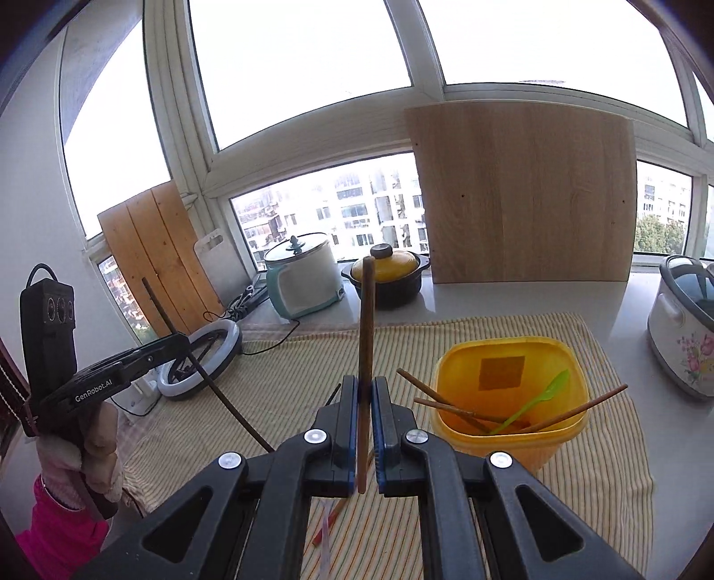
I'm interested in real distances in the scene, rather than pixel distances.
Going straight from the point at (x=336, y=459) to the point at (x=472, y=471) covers 41 mm.
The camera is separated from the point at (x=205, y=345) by 635 mm.
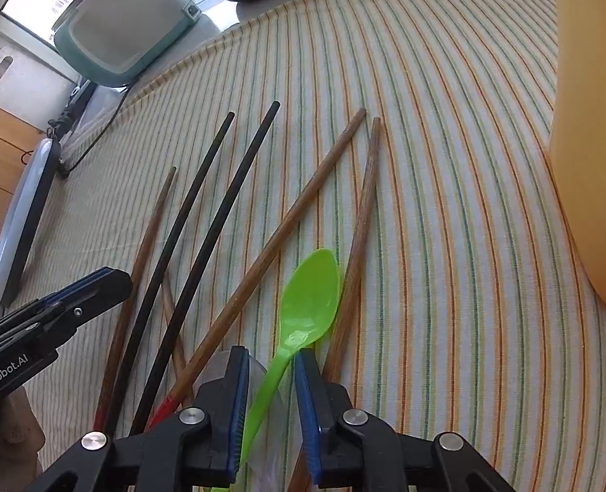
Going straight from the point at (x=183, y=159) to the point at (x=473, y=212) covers 186 mm.
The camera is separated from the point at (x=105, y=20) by 260 mm.
